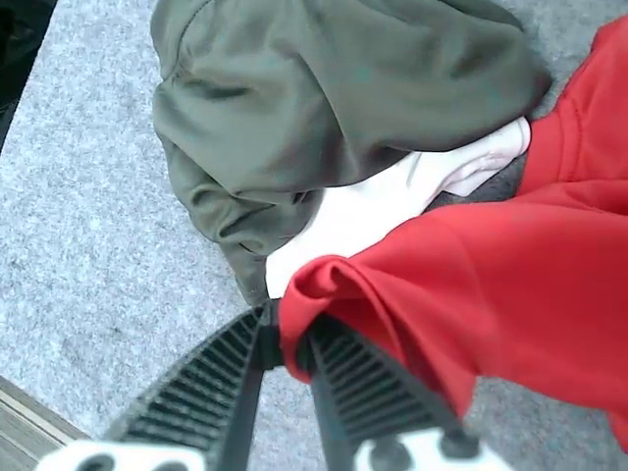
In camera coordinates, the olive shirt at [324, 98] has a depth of 20 cm.
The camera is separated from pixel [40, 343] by 33 cm.
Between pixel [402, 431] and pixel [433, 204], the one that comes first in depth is pixel [402, 431].
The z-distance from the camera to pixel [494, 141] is 23 cm.
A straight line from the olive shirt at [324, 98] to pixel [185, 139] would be 8 cm long.
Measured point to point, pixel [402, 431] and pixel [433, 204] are 19 cm apart.
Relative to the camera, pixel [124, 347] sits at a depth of 31 cm.
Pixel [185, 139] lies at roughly 24 cm from the camera.
